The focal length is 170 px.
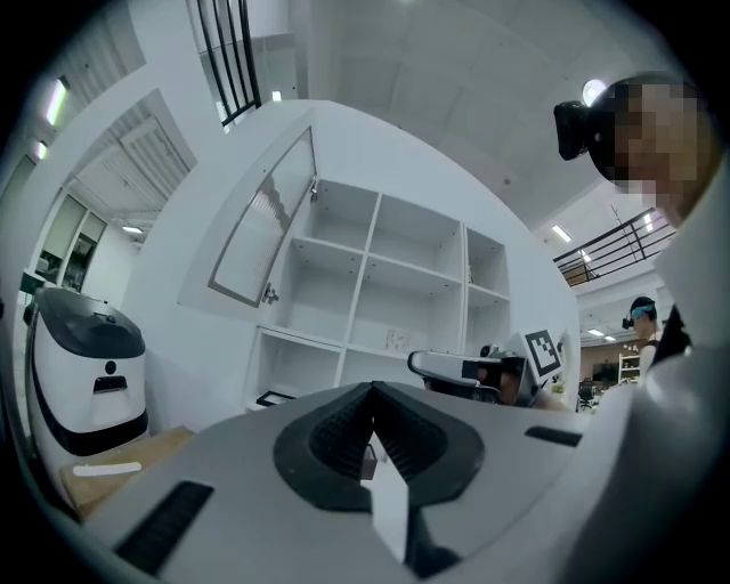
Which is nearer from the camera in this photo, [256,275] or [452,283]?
[256,275]

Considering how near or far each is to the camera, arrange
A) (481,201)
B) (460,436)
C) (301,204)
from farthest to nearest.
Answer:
1. (481,201)
2. (301,204)
3. (460,436)

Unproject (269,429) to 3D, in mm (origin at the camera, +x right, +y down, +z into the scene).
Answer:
(-39, 54, 52)

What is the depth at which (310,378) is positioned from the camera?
66.3 centimetres

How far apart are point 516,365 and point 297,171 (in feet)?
2.227

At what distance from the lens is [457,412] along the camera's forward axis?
0.212 feet

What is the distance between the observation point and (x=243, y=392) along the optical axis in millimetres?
415

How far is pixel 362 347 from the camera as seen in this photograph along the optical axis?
517 millimetres

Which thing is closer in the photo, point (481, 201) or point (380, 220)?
point (380, 220)

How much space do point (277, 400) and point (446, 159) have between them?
81.69 inches

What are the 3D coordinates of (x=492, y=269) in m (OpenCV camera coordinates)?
(0.664, -0.124, 0.797)

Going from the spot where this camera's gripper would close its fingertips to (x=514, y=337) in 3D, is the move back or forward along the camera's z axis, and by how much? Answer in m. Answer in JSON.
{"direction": "forward", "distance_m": 0.054}

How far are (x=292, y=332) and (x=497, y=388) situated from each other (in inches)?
19.59

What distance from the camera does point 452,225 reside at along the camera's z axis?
29.53 inches

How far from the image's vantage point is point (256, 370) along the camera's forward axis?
1.529ft

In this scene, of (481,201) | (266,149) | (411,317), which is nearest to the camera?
(266,149)

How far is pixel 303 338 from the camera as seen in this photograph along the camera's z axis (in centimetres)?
48.6

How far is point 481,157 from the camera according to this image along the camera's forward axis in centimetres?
318.7

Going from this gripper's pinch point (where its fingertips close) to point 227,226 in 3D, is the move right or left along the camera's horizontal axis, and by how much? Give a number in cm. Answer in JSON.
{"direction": "left", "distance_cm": 27.7}

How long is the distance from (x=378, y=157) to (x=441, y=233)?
0.807 meters

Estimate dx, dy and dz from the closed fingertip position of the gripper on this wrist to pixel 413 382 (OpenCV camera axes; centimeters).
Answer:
(20.4, 36.3, 61.9)

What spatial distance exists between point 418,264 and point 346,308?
448 millimetres

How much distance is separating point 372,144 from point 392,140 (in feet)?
0.789

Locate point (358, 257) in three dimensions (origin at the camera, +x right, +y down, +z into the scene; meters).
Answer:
(-0.032, -0.131, 0.620)

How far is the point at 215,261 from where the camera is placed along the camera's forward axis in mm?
256

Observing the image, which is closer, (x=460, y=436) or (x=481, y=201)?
(x=460, y=436)

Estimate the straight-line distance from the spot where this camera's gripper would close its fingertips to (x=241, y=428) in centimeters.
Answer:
8.5
